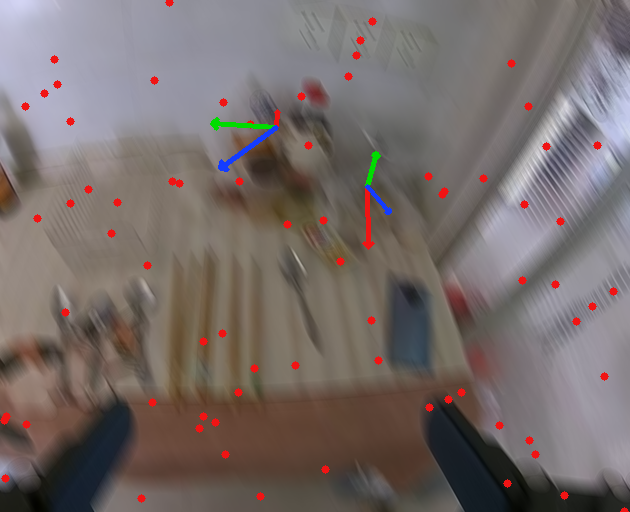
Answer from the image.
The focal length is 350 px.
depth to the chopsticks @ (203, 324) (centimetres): 45.3
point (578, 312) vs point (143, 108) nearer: point (578, 312)
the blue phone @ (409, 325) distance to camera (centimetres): 51.7
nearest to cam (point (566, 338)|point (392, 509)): point (566, 338)
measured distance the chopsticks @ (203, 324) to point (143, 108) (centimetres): 41.6
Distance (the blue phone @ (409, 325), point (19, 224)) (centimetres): 72.9
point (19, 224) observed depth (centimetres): 49.2
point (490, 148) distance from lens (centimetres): 56.5
